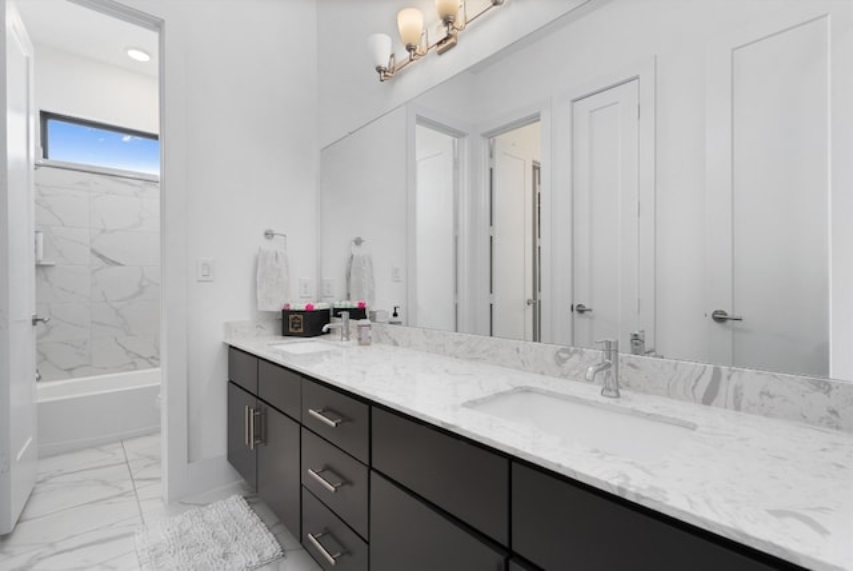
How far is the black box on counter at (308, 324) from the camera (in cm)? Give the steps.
Edges: (281, 323), (330, 322)
Physical size ≈ 26.1 cm
Size in pixels = √((330 - 281)² + (323 - 322)²) = 49 px
Focal length ≈ 410 px
Distance from the camera = focal length · physical size / size in pixels = 410 · 26.1 / 49 = 218.4 cm
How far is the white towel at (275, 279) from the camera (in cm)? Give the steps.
Edges: (273, 248), (272, 311)
Physical size ≈ 33.9 cm
Size in pixels = √((273 - 272)² + (311 - 248)²) = 63 px
Distance from the camera = focal length · physical size / size in pixels = 410 · 33.9 / 63 = 220.6 cm
